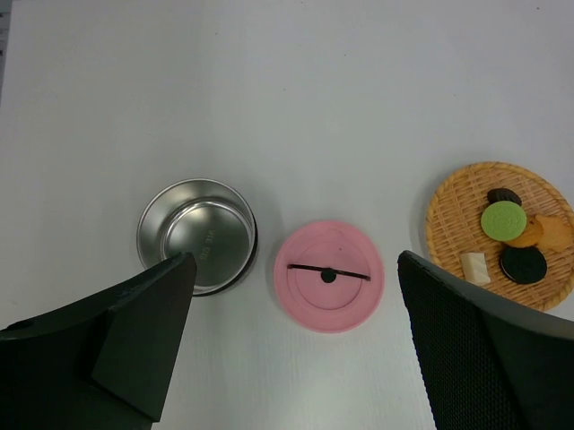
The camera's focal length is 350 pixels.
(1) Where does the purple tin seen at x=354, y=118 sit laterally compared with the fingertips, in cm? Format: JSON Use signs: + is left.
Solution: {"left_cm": null}
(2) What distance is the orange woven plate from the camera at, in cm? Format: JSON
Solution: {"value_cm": 40.6}
